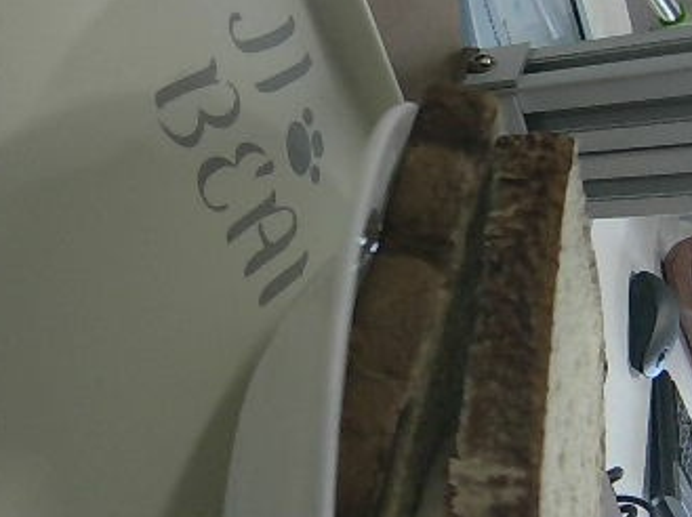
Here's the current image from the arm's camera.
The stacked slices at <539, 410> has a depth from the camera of 15.6 centimeters.
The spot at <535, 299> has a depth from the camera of 16.7 centimeters.
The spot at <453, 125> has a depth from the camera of 19.0 centimeters.
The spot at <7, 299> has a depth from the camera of 17.0 centimeters.
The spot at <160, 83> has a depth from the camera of 20.9 centimeters.
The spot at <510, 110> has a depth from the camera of 37.7 centimeters.
